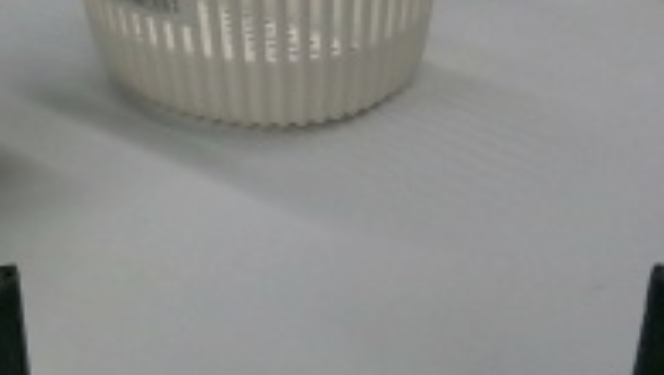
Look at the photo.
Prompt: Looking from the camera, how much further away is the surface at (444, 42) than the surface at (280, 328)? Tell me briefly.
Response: The surface at (444, 42) is farther from the camera than the surface at (280, 328) by 14.1 cm.

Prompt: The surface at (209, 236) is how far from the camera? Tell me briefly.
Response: The camera is separated from the surface at (209, 236) by 23.9 cm.

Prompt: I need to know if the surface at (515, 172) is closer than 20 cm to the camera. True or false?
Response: False

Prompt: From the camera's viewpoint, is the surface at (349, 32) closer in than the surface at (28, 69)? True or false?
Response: True

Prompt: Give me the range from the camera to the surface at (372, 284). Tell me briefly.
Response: Looking through the camera, the surface at (372, 284) is about 22.3 cm away.

